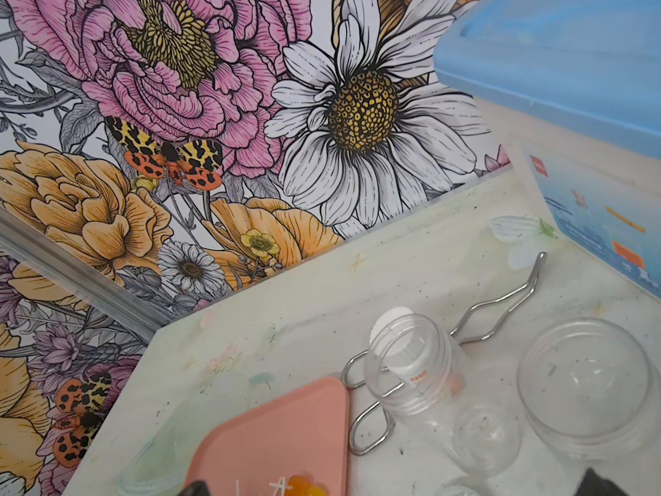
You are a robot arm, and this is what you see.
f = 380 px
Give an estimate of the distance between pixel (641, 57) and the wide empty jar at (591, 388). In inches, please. The distance is about 4.8in.
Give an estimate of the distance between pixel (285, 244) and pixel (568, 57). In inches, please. The distance is about 21.6in.
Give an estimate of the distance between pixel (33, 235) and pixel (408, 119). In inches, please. The distance is about 27.5in.
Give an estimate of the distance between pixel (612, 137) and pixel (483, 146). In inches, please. The distance is about 14.5in.
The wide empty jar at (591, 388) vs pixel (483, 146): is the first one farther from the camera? No
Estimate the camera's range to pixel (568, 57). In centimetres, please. About 16.7cm from the camera.
